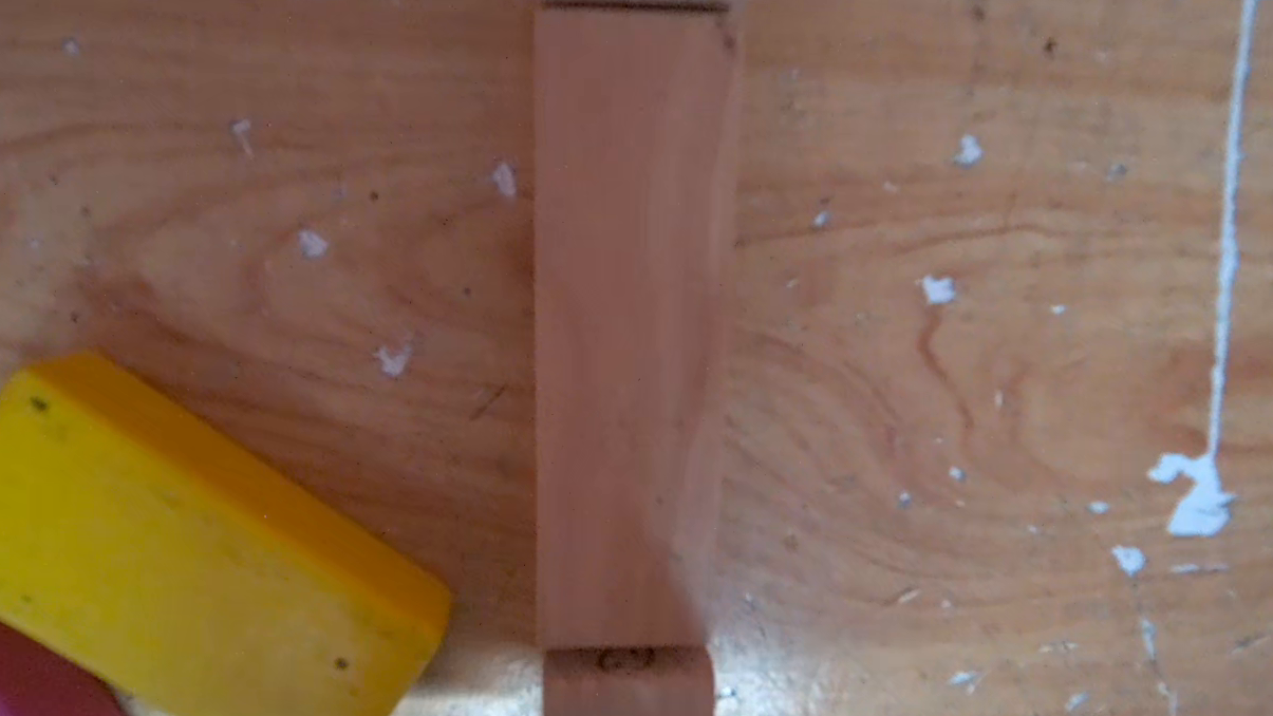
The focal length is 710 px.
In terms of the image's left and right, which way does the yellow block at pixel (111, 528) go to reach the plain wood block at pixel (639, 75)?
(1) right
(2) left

1

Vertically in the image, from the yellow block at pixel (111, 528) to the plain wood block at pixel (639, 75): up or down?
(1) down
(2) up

2

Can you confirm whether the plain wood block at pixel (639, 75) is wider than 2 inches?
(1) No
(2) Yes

1

